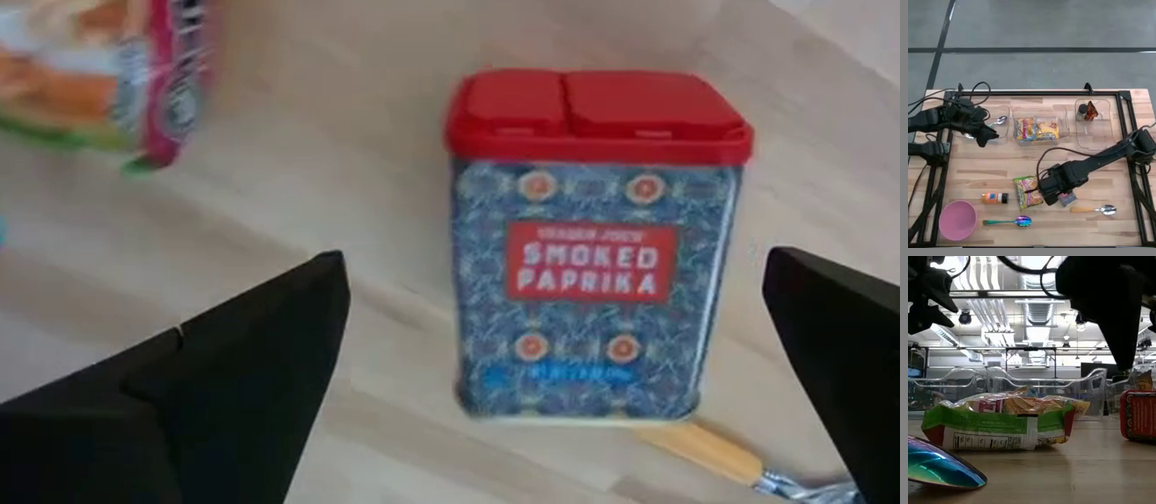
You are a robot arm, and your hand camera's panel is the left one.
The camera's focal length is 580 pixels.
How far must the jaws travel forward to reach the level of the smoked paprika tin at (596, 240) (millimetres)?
About 19 mm, forward only.
